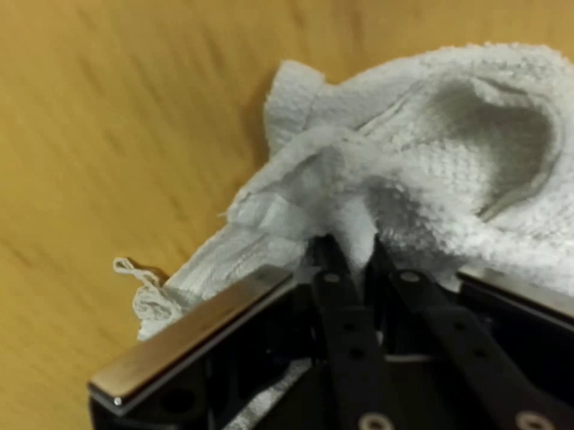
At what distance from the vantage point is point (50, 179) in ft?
0.498

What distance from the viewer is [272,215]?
154mm

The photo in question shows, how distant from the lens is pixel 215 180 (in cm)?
16.0

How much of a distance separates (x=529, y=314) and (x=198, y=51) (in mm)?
115

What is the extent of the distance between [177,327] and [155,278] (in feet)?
0.287

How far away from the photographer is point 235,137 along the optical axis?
15.1 centimetres

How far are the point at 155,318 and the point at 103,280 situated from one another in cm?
2.7

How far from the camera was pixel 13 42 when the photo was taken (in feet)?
0.405

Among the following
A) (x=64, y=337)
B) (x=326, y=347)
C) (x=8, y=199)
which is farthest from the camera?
(x=64, y=337)

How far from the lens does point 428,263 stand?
14.3cm

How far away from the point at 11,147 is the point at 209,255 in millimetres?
76

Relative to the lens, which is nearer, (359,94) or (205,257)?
(359,94)

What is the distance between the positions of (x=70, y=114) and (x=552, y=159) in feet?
0.484

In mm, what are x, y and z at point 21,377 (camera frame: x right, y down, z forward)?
(-134, 83, 218)

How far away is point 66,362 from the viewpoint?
21.5cm

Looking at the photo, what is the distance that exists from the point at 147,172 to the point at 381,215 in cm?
8.3

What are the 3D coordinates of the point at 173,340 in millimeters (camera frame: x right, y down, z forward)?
(-25, 28, 96)

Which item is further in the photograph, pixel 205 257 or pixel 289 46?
pixel 205 257

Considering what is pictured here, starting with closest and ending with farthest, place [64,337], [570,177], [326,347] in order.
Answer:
[326,347], [570,177], [64,337]

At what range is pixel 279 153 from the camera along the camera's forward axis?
0.144 metres

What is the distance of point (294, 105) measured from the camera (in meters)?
0.138

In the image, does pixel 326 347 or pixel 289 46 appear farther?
pixel 289 46

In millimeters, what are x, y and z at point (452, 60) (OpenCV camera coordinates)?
(49, -47, 133)
